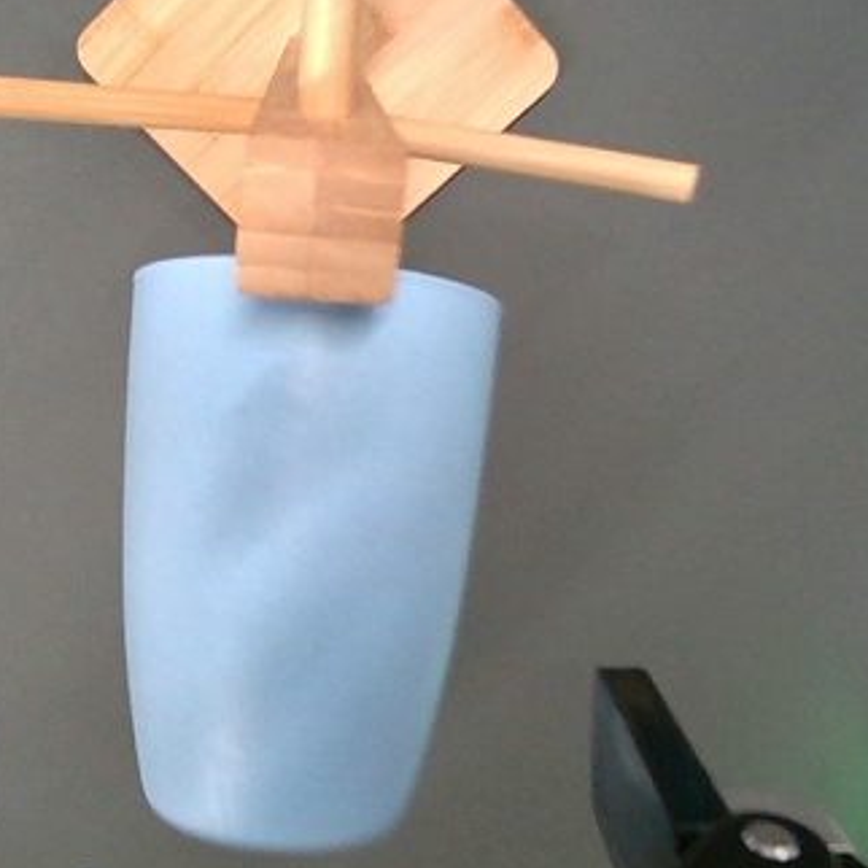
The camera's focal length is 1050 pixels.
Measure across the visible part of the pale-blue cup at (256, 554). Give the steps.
Real span ~ 6.6 cm
Endpoints: (126, 543), (464, 572)
Apparent span = sqrt((464 - 126)**2 + (572 - 543)**2) = 339 px
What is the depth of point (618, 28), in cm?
48.7
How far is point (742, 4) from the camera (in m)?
0.484
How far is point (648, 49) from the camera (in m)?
0.490
